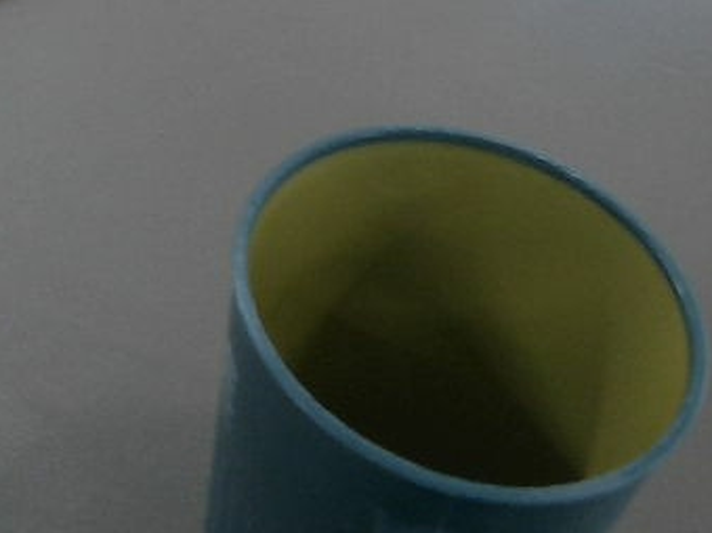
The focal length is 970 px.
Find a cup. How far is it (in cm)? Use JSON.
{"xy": [467, 368], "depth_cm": 21.7}
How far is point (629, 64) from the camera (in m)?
0.420
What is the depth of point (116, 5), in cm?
38.8
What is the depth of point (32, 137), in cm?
32.1
